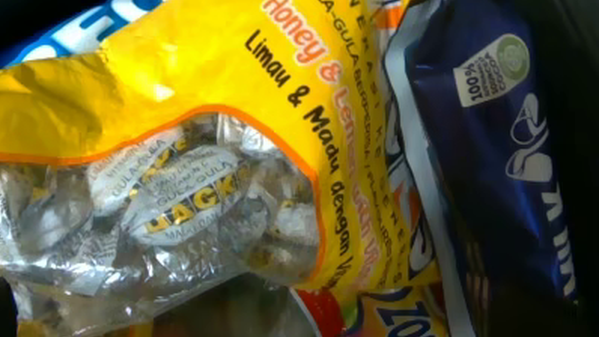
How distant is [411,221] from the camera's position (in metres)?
0.129

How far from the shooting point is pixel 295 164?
94mm

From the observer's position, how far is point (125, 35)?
108 millimetres

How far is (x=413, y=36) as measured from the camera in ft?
0.343

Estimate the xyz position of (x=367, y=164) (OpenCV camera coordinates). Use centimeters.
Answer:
(1.4, -0.1, 10.8)

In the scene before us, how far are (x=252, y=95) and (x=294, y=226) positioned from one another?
1.09 inches

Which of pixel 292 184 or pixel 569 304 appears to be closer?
pixel 292 184

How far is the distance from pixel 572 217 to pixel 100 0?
0.138 meters

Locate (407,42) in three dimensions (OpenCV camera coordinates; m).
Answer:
(0.023, -0.027, 0.105)

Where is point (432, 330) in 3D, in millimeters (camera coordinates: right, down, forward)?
(40, 49, 158)

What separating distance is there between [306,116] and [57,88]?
0.056 metres

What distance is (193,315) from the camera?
14.1 cm

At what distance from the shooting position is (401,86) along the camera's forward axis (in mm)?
109

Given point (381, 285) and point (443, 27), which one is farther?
point (381, 285)

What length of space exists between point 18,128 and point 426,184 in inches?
3.68

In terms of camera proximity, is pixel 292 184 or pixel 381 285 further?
pixel 381 285

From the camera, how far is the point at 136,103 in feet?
0.336

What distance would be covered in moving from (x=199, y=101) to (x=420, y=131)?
2.02 inches

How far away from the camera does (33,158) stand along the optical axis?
9.3cm

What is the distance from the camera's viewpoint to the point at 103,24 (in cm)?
11.6

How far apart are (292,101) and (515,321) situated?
0.056m
